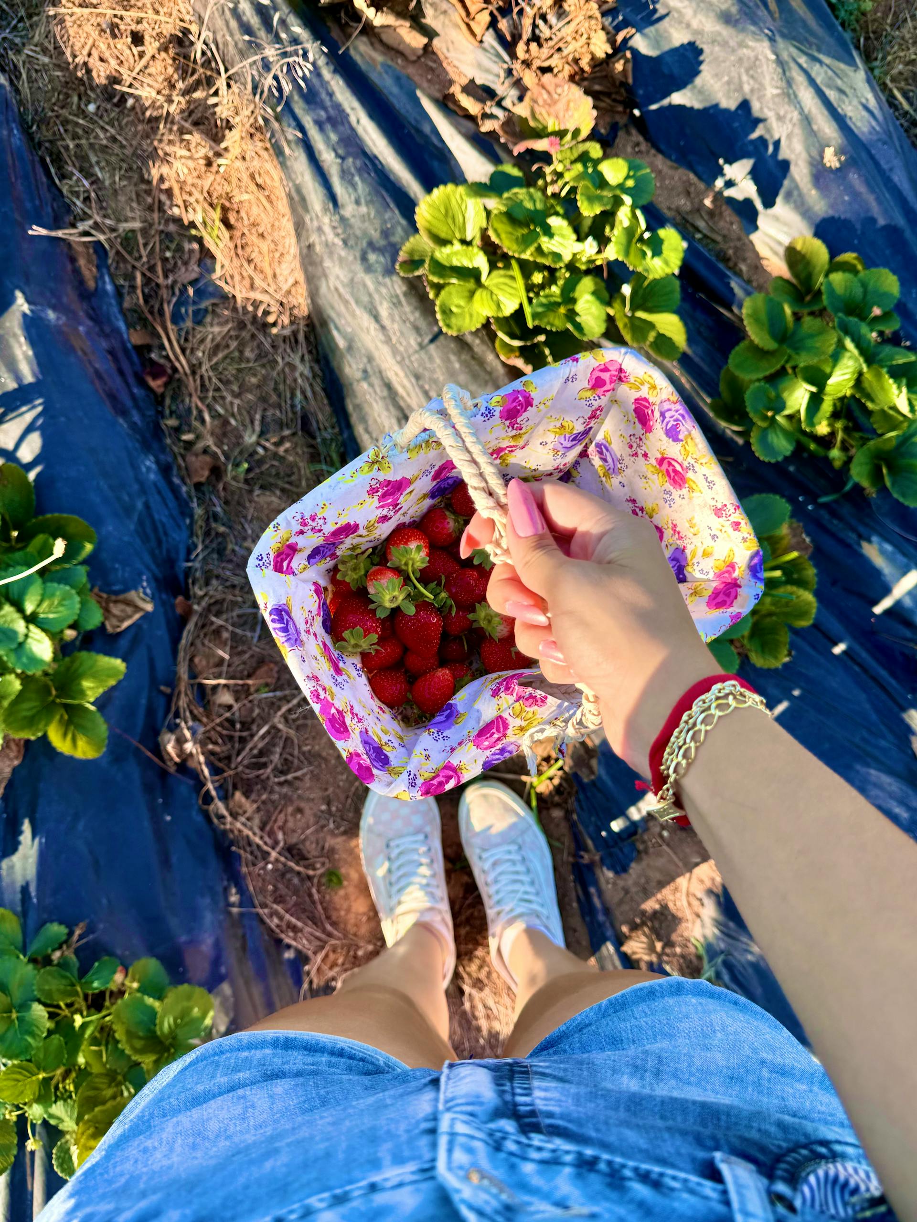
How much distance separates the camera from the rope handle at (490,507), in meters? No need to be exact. 0.49 meters
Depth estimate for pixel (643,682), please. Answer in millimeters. 451 millimeters
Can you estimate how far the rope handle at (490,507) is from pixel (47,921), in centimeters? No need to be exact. 53 centimeters
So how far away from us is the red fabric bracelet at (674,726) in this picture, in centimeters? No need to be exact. 43 centimeters
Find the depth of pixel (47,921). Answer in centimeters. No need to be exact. 69 centimeters
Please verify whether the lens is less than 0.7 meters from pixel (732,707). yep
